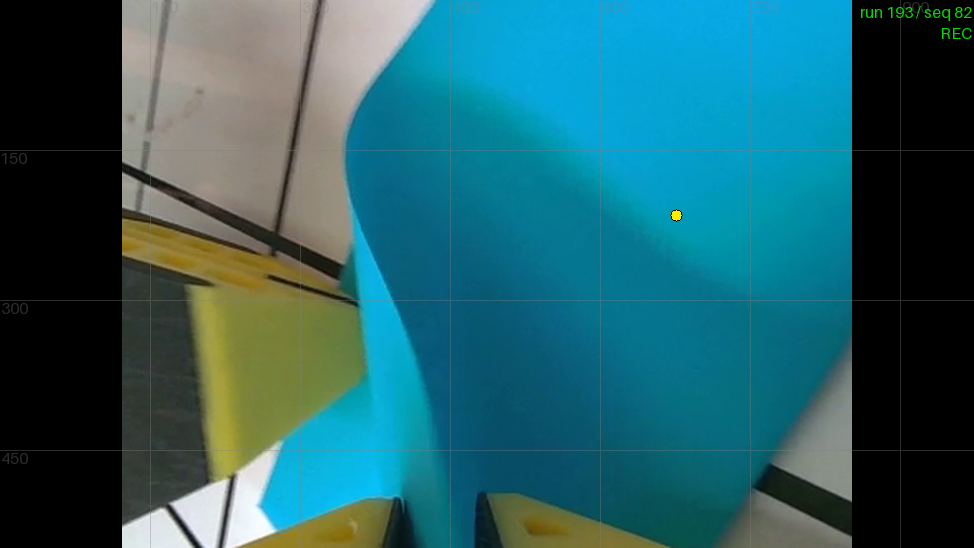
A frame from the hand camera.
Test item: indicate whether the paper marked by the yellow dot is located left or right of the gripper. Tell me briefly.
Going by the photo, right.
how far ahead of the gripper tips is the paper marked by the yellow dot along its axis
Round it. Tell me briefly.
2 cm ahead.
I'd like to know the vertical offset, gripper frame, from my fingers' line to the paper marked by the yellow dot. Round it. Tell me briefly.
4 cm up relative to the gripper axis.
